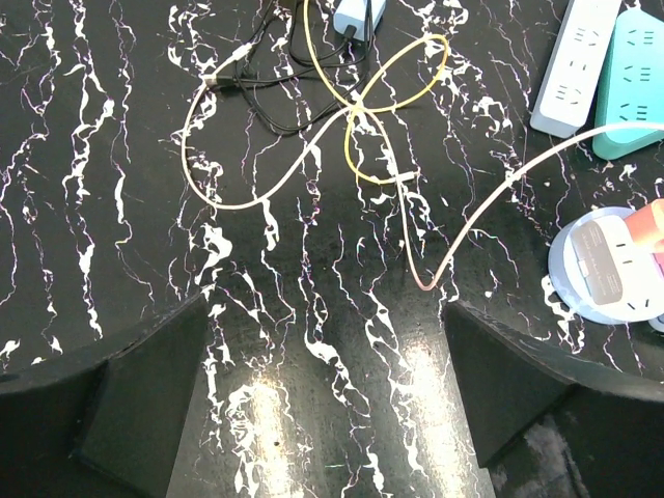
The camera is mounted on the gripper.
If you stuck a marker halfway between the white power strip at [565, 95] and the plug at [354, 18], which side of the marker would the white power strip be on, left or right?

right

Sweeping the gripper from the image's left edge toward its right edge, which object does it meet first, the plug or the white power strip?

the plug

